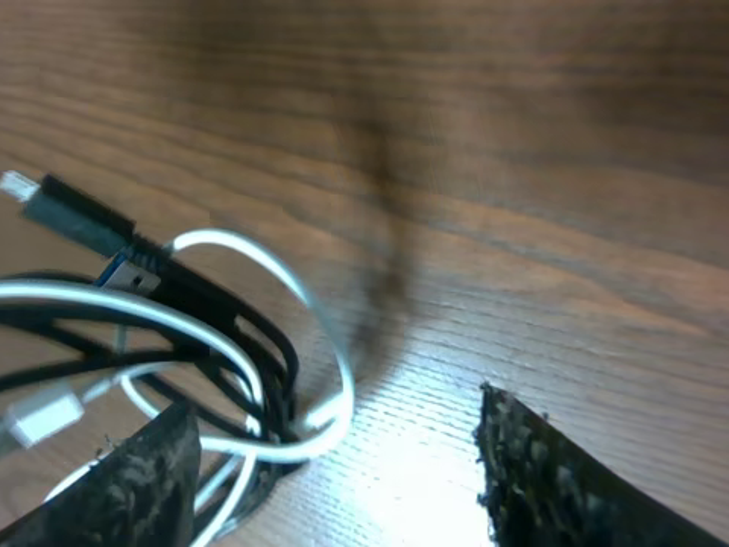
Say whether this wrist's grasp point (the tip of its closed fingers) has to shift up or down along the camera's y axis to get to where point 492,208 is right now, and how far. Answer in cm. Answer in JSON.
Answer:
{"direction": "up", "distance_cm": 5.9}

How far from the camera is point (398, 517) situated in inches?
8.63

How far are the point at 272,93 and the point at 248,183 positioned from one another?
43 mm

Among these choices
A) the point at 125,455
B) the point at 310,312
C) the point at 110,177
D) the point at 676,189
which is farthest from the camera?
the point at 110,177

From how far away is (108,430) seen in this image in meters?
0.288

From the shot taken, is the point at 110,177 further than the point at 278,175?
Yes

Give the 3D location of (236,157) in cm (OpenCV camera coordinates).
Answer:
(-6.3, -5.7, 23.7)

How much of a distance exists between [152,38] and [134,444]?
0.794 feet

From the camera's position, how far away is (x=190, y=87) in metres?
0.244

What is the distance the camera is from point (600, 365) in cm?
18.4

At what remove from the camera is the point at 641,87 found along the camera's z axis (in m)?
0.172

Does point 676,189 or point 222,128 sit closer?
point 676,189

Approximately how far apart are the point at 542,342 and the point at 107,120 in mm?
253

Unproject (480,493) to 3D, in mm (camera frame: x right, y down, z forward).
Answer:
(47, 89, 205)

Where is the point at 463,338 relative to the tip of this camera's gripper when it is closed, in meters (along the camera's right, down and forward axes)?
(0.047, -0.009, 0.107)

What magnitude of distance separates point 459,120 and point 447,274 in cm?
6.0

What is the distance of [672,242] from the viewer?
0.173 m

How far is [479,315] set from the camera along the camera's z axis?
0.652ft

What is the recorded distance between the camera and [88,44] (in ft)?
0.882

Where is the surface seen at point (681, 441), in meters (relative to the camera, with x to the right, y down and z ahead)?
(0.108, 0.057, 0.176)

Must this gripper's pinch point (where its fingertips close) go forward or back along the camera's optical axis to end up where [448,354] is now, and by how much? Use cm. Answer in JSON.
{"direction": "forward", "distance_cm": 11.0}

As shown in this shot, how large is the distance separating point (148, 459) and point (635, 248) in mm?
167

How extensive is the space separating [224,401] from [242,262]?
7.5 centimetres

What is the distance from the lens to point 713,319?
0.558ft

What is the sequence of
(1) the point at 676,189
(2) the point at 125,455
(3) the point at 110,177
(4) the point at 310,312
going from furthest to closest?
1. (3) the point at 110,177
2. (4) the point at 310,312
3. (1) the point at 676,189
4. (2) the point at 125,455

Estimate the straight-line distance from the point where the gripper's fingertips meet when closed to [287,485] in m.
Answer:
0.165

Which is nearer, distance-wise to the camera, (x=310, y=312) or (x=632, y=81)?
(x=632, y=81)
